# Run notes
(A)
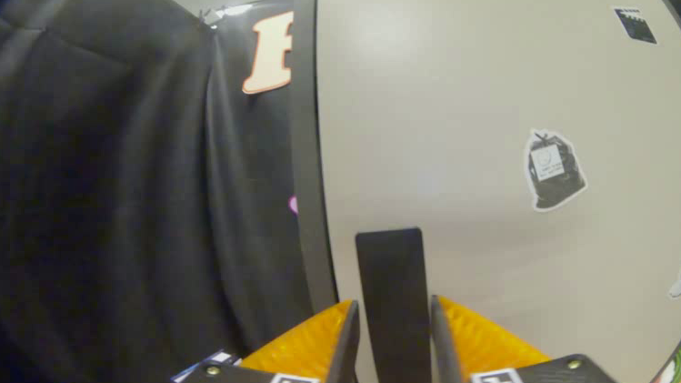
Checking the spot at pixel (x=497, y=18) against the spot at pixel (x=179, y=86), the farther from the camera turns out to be the spot at pixel (x=179, y=86).
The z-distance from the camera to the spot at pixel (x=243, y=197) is 84.0 cm.
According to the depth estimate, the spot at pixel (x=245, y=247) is 84.2 cm from the camera.
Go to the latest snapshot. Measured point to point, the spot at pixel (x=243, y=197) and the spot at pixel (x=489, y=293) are 79.0 cm apart.
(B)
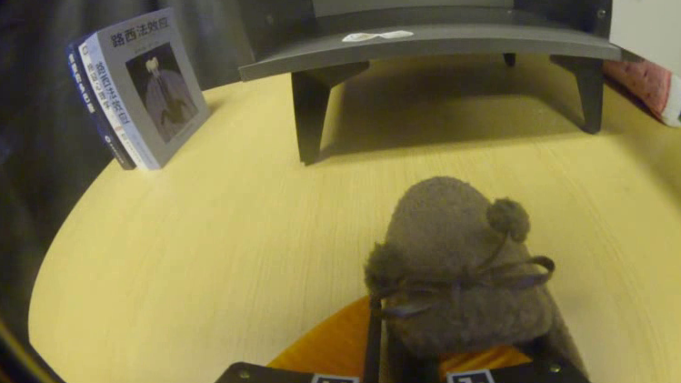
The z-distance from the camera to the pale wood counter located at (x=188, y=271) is 23.6 cm.
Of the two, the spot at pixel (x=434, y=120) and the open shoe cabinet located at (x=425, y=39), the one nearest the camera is the open shoe cabinet located at (x=425, y=39).
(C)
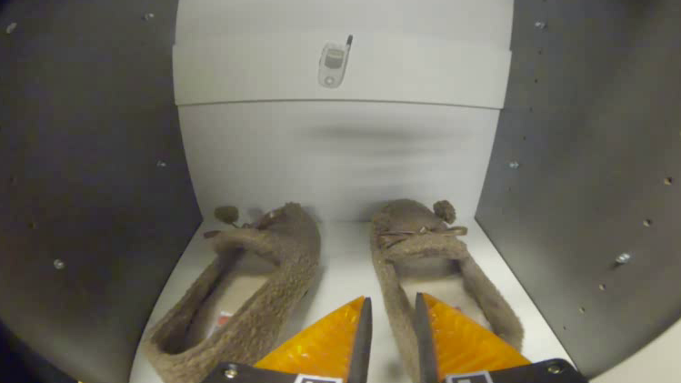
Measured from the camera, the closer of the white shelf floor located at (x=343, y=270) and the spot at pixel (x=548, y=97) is the spot at pixel (x=548, y=97).
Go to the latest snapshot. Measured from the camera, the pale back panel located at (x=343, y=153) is 30.2 cm away.
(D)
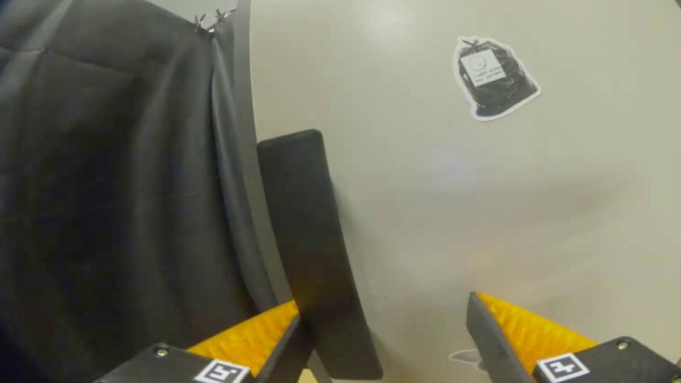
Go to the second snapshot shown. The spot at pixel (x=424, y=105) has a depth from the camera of 38.0 cm.
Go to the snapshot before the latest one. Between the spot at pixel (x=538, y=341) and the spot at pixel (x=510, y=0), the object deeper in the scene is the spot at pixel (x=510, y=0).
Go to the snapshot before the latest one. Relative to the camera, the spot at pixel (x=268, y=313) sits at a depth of 16.5 cm.
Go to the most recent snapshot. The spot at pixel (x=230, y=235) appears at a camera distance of 85.7 cm.
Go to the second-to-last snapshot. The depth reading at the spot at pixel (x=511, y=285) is 23.2 cm.
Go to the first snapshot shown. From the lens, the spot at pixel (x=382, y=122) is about 15.5 cm away.
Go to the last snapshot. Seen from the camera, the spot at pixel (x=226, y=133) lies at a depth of 85.3 cm.
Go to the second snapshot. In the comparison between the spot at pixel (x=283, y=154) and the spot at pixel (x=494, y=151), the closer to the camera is the spot at pixel (x=494, y=151).
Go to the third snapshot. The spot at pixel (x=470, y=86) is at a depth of 25.6 cm.
